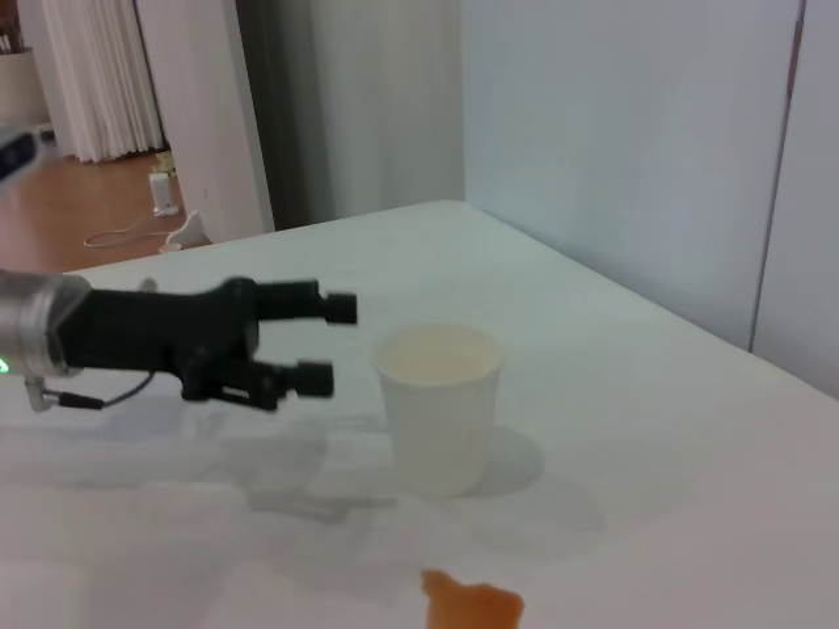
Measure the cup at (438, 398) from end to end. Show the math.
True span ≈ 10.0 cm
Edges: (438, 323), (438, 497)
Span in the image = 497 - 323 = 174 px
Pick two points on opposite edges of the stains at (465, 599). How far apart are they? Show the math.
True span ≈ 4.5 cm
Edges: (428, 599), (522, 599)
Span in the image = 522 - 428 = 94 px
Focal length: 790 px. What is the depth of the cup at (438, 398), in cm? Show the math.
Depth = focal length * true span / span in the image = 790 * 10.0 / 174 = 45.4 cm
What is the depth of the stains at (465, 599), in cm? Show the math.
Depth = focal length * true span / span in the image = 790 * 4.5 / 94 = 37.8 cm
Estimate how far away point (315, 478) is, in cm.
47.2
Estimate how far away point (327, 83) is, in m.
1.602
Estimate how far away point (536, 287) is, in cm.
71.5
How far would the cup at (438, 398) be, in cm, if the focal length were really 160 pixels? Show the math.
Depth = focal length * true span / span in the image = 160 * 10.0 / 174 = 9.2 cm
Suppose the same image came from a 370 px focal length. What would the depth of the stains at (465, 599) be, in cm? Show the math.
Depth = focal length * true span / span in the image = 370 * 4.5 / 94 = 17.7 cm
